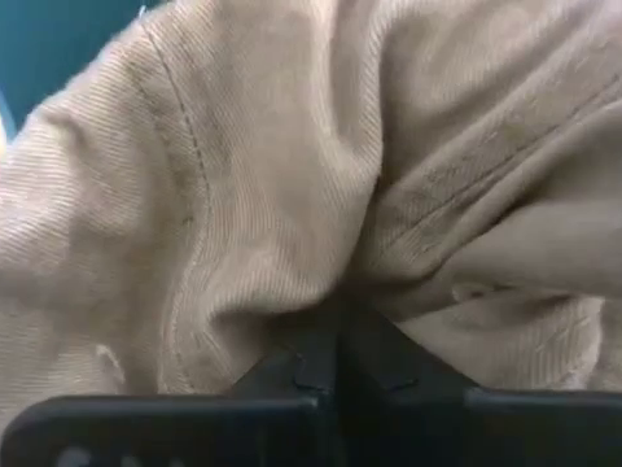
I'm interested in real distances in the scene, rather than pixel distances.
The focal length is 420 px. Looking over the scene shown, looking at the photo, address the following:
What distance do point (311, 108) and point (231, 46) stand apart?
2.2 cm

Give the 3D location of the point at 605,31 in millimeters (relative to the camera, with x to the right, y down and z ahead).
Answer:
(59, -40, 86)

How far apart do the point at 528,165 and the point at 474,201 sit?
0.041ft

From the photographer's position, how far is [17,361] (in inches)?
3.55

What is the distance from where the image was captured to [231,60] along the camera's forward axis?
0.089m

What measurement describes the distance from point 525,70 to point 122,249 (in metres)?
0.096

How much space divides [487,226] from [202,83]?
69 millimetres

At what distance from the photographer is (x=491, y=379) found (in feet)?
0.284

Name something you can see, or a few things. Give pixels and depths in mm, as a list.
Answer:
- tan hat (310, 292): 90 mm

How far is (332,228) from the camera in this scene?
88 millimetres

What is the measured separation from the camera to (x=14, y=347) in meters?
0.089

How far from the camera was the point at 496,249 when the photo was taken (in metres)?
0.088

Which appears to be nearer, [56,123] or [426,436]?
[426,436]

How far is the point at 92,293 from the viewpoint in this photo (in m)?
0.095

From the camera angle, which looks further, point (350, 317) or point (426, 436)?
point (350, 317)

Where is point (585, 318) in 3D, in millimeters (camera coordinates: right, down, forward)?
(55, 17, 86)

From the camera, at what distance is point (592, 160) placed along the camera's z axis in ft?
0.274
